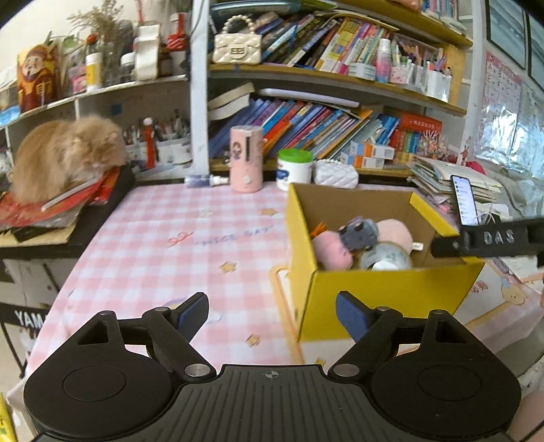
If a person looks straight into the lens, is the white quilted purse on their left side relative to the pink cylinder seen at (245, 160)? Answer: Yes
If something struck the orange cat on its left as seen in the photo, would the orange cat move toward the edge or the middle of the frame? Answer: The middle
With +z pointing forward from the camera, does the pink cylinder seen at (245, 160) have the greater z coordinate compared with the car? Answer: Yes
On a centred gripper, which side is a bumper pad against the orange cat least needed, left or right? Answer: Right
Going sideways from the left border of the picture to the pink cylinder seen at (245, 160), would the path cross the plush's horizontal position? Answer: No
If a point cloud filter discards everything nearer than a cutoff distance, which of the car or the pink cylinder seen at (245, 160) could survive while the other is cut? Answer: The pink cylinder
